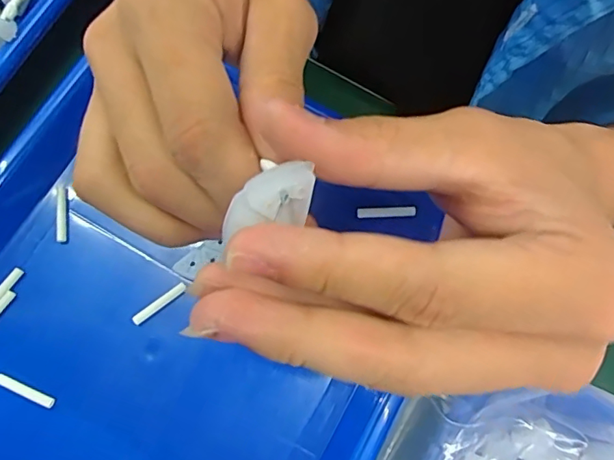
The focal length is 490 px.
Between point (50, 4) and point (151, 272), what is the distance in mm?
173

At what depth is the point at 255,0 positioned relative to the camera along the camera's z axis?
0.160m

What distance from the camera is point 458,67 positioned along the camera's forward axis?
0.792 feet

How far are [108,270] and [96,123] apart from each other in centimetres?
14.6

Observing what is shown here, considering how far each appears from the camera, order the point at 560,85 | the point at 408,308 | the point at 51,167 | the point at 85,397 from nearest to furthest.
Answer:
the point at 408,308, the point at 560,85, the point at 85,397, the point at 51,167

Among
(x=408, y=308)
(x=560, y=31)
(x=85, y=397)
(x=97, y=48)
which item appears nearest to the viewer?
(x=408, y=308)

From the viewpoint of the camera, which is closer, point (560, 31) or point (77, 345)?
point (560, 31)

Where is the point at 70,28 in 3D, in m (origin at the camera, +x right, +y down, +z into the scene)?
(-0.149, -0.126, 0.304)

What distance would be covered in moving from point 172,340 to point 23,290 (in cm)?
9.1

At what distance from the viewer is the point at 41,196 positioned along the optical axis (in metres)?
0.285

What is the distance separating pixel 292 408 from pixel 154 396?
7.4 cm

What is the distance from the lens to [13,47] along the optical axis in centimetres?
27.9

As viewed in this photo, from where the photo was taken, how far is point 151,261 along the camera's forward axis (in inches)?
11.00

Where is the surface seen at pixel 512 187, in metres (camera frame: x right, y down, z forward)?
(0.055, -0.012, 0.136)

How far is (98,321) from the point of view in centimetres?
27.3

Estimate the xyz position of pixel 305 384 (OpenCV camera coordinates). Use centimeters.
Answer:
(-0.1, 8.5, 27.0)

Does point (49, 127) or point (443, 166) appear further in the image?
point (49, 127)

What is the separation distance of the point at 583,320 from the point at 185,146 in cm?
10.7

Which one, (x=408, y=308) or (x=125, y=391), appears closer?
(x=408, y=308)

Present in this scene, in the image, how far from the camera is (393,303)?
114 mm

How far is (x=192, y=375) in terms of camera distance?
0.266 m

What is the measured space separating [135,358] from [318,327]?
0.606ft

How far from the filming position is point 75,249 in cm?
28.3
